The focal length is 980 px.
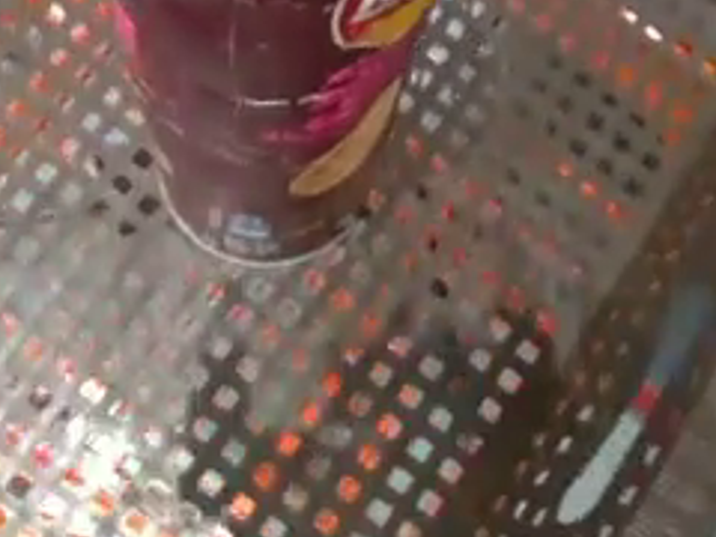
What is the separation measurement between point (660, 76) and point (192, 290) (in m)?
0.174

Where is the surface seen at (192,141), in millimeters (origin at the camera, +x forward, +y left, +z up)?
(222, 38, 29)

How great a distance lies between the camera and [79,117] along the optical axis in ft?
1.056

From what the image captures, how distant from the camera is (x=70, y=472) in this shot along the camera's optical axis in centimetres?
30.7

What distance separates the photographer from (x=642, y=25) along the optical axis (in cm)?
34.4

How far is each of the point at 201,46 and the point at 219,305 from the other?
0.500 feet

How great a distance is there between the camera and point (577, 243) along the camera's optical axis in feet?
1.073

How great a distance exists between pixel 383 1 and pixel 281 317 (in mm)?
169

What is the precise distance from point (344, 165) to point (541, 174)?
0.108m

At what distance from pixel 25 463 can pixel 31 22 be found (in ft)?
0.482

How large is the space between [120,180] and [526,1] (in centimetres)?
15.3

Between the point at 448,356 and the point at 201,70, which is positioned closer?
the point at 201,70

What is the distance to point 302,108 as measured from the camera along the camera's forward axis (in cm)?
19.6

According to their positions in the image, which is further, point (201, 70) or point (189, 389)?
point (189, 389)

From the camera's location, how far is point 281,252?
0.303 meters

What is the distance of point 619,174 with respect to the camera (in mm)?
333

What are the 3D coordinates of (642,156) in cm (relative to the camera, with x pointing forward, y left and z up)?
(33.4, -9.5, 3.8)

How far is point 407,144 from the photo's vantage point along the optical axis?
329 mm

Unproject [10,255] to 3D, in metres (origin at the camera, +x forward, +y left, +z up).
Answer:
(0.315, 0.113, 0.005)

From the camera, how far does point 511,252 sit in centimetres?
32.5

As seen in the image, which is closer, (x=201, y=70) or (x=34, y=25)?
(x=201, y=70)
